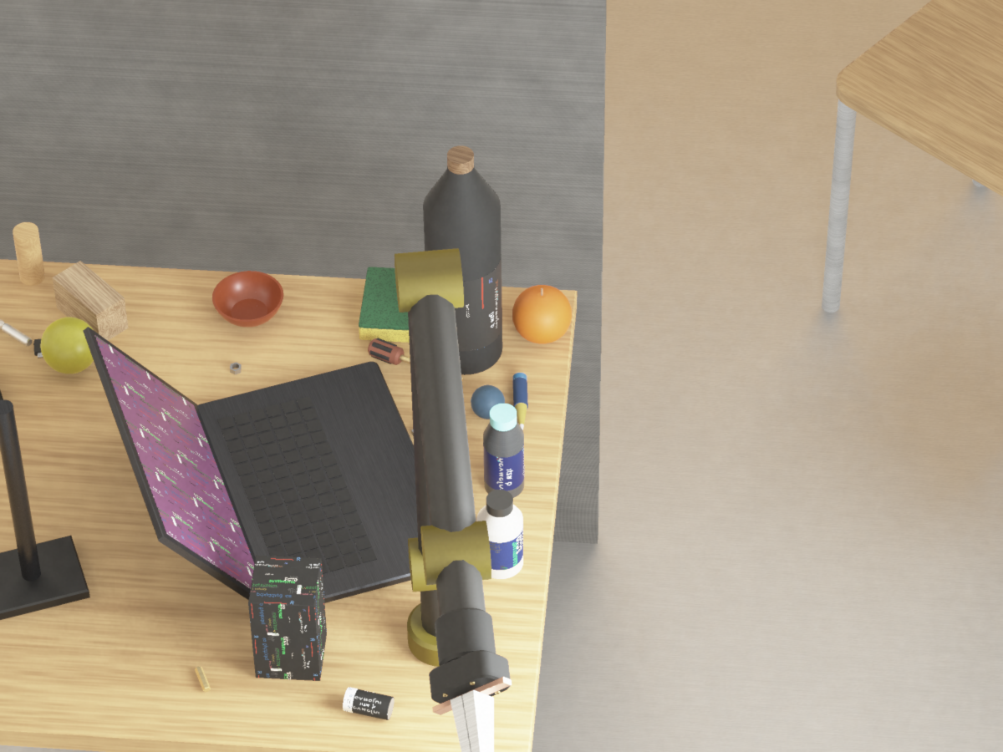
In this picture, how far from the camera is the bottle at (x=503, y=451)?
Answer: ~385 centimeters
Estimate how far from the lens the point at (x=276, y=485) is.
Answer: ~391 centimeters
Depth of the point at (x=557, y=488) from the viewer?
Answer: ~393 centimeters
Depth of the ball at (x=486, y=400) from the viewer?
Answer: ~397 centimeters
If I'm looking through this camera, how far away is the cylinder at (x=28, y=253)?
Answer: ~411 centimeters
Does the point at (x=399, y=426) fall at a range of less than 200 centimeters from the camera?
Answer: no
